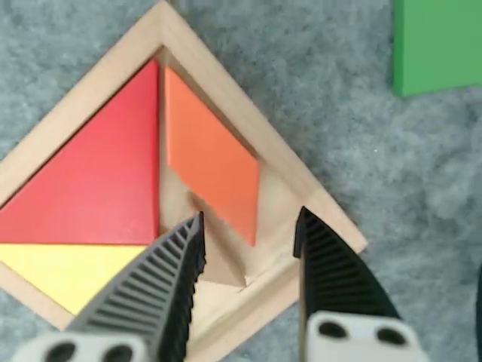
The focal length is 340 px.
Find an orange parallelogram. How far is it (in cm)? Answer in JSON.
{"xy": [212, 158], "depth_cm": 11.9}
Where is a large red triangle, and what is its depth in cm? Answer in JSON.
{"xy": [99, 173], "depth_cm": 11.9}
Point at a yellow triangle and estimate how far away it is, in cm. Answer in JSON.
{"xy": [61, 272], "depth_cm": 13.2}
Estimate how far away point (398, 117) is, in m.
0.127
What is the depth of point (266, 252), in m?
0.140
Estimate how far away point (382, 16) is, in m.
0.116
